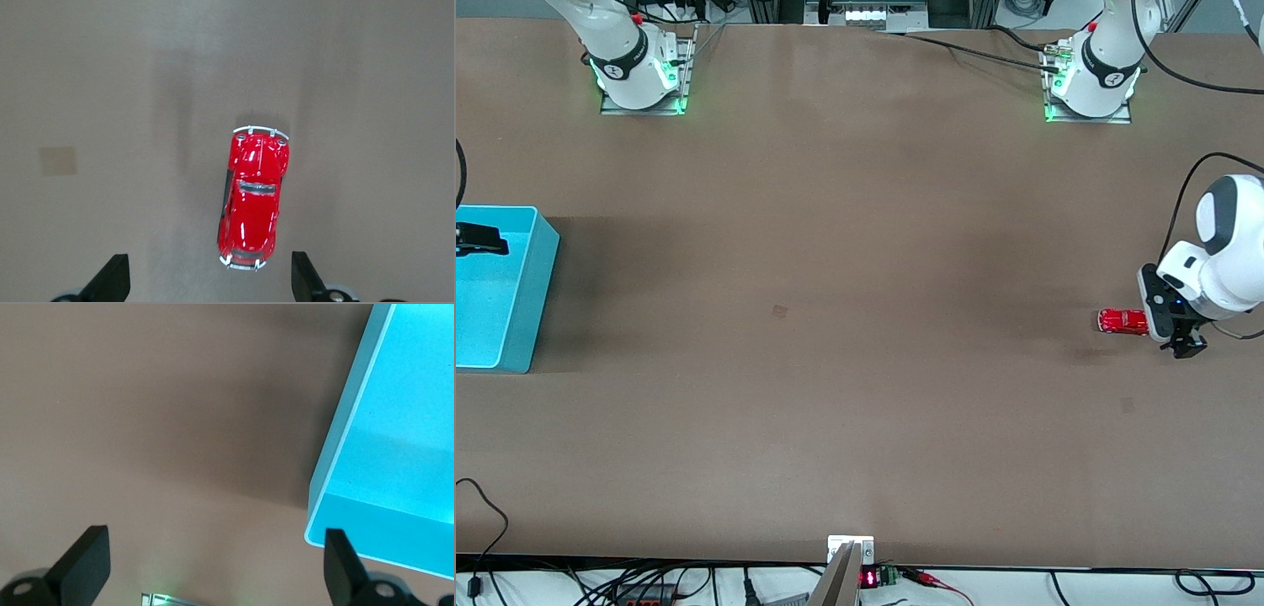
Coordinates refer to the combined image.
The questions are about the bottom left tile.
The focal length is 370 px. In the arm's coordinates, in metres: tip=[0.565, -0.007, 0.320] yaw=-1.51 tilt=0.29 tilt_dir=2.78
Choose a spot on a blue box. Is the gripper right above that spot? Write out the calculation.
Blue box: at (432, 450)
Spot straight below the gripper: (263, 355)
Error right in the image ≈ 0.225 m
Error up in the image ≈ -0.125 m
Image right, in the arm's axes = (cos(yaw), sin(yaw)) = (cos(-1.51), sin(-1.51)) = (0.061, -0.998)
Image up, in the arm's axes = (-sin(yaw), cos(yaw)) = (0.998, 0.061)
Move = error right · image right + error up · image up = 0.225 · (0.061, -0.998) + (-0.125) · (0.998, 0.061) = (-0.111, -0.232) m
Goal = tip + move = (0.565, -0.007) + (-0.111, -0.232) = (0.454, -0.239) m
Length of the move = √((-0.111)² + (-0.232)²) = 0.257 m
Lined up (within 0.02 m)? 0.257 ≥ 0.02, so no
